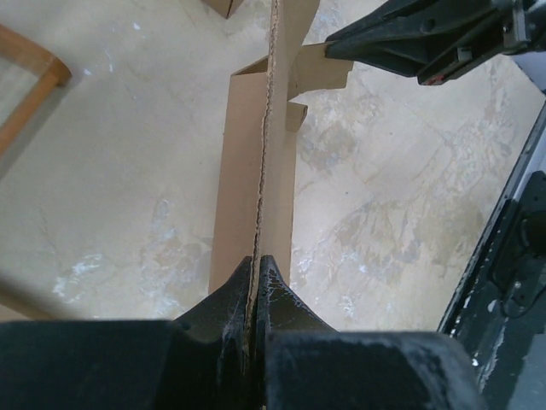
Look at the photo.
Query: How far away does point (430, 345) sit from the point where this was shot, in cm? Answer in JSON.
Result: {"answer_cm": 3.2}
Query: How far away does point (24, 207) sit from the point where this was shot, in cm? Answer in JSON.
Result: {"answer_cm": 27.9}
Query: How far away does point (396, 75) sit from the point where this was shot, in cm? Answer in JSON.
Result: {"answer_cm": 44.3}
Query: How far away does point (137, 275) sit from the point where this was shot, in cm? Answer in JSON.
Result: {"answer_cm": 29.9}
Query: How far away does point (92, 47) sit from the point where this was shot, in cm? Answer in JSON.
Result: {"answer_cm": 32.1}
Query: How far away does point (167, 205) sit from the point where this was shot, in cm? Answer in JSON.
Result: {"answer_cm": 31.8}
